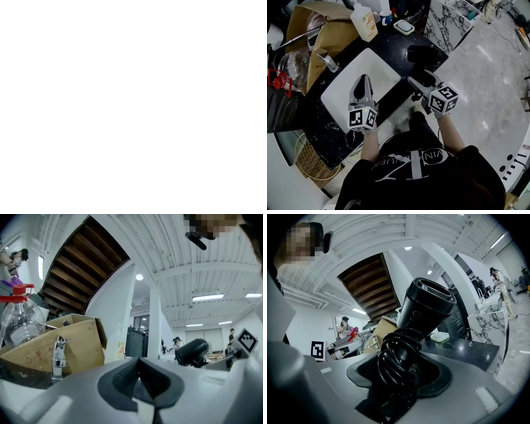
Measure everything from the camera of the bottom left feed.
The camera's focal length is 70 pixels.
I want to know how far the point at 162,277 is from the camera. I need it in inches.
63.9 inches

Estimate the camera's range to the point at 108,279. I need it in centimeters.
160.2 centimeters

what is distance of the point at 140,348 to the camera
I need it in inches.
50.4 inches

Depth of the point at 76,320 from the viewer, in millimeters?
584 millimeters

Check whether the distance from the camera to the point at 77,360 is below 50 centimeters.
Yep

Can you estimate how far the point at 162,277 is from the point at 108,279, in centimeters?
138.0 centimeters

